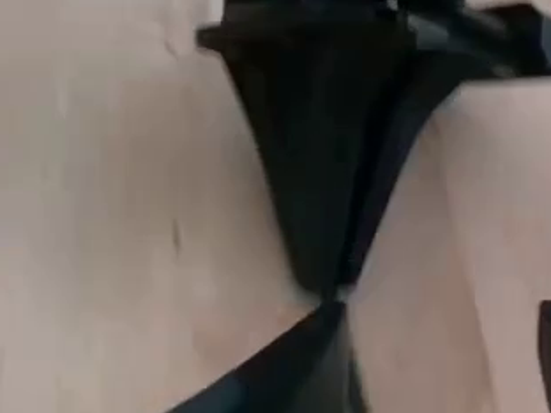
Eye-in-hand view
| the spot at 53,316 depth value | 15.5 cm |
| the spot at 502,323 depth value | 18.5 cm |
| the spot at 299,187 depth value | 16.4 cm |
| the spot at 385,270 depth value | 18.5 cm |
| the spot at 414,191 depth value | 20.7 cm |
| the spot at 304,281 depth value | 17.0 cm |
